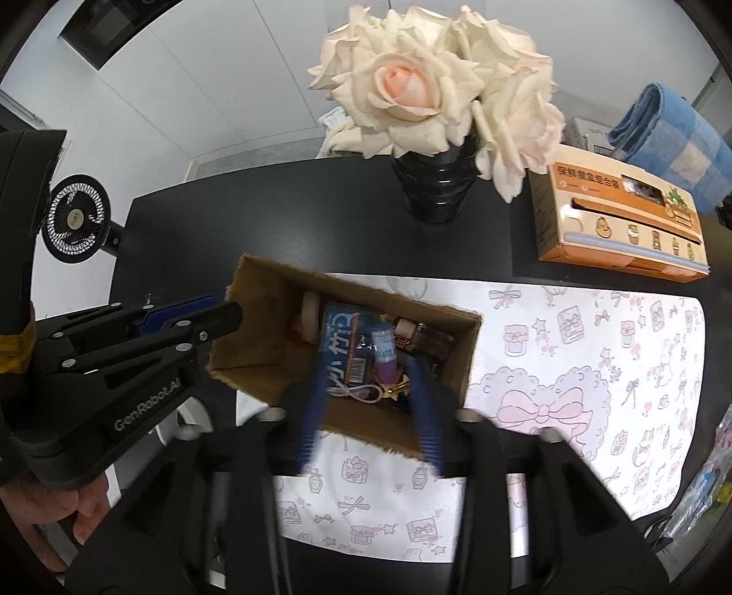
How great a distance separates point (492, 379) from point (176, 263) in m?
0.507

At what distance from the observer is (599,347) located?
0.265m

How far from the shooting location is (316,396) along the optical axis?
86 mm

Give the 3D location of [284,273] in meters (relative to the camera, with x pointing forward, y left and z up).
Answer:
(0.245, 0.074, 0.015)

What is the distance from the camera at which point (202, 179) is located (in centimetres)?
43.1

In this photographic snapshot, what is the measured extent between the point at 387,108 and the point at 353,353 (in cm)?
22.0

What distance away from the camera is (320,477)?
29.8 cm

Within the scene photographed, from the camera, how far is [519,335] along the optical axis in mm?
291

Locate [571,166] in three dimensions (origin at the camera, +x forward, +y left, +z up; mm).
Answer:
(246, -243, 146)

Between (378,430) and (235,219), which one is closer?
(378,430)

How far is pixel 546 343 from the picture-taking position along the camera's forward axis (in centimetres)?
28.2

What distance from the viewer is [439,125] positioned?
140mm

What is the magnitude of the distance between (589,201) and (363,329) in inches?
11.70

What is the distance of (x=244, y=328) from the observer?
24.1 centimetres

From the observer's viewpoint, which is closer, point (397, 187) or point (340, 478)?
point (340, 478)

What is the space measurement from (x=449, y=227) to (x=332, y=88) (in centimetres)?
21.8
